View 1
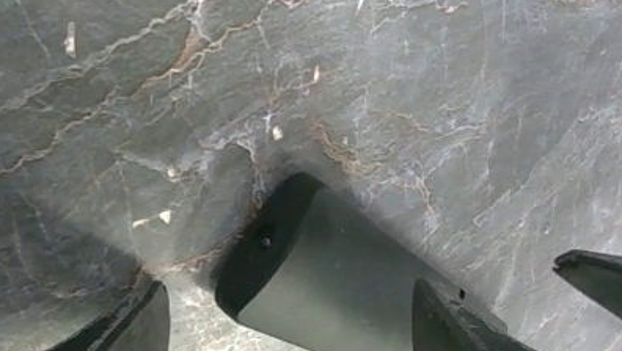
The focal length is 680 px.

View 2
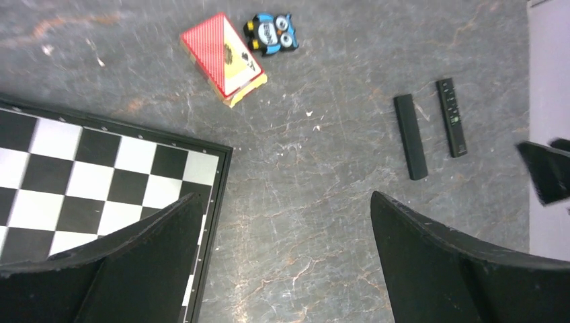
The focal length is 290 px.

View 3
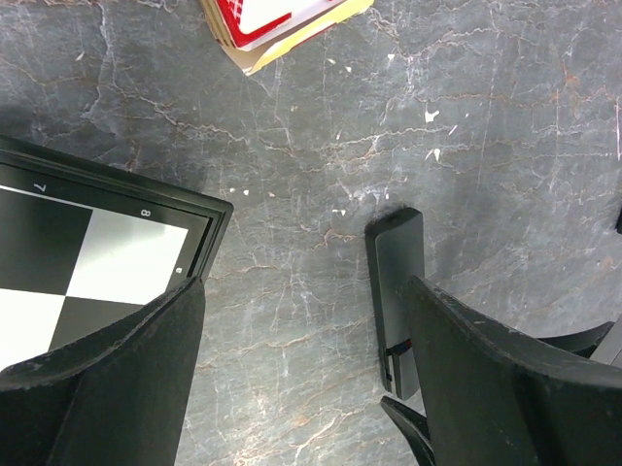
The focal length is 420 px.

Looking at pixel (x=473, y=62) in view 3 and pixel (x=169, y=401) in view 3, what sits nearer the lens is pixel (x=169, y=401) in view 3.
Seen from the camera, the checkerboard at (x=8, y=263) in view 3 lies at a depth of 13.9 centimeters.
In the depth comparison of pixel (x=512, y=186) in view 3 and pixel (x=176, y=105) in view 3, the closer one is pixel (x=176, y=105) in view 3.
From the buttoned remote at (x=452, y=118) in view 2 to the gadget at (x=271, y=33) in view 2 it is 37.8 centimeters.
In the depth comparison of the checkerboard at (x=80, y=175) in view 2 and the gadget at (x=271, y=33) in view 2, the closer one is the checkerboard.
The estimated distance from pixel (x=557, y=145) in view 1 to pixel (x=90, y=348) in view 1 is 19.7 centimeters.
